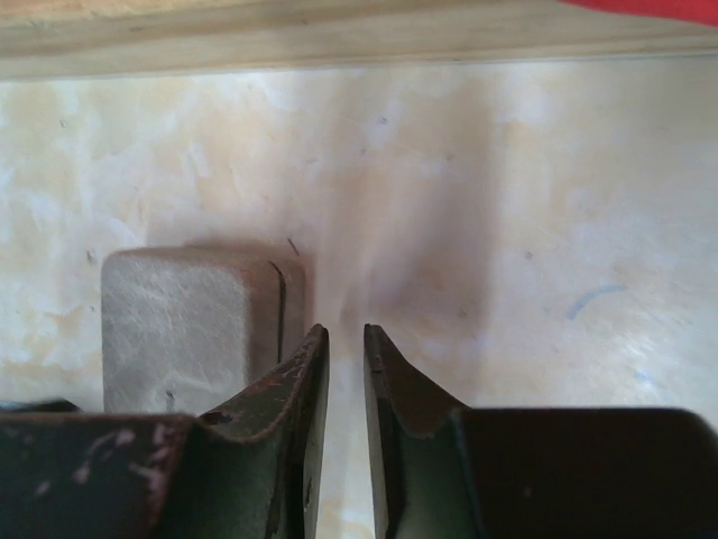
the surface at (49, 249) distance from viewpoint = 0.21 m
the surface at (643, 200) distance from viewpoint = 0.13 m
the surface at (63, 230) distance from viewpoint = 0.21 m
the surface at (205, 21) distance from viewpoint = 0.12 m
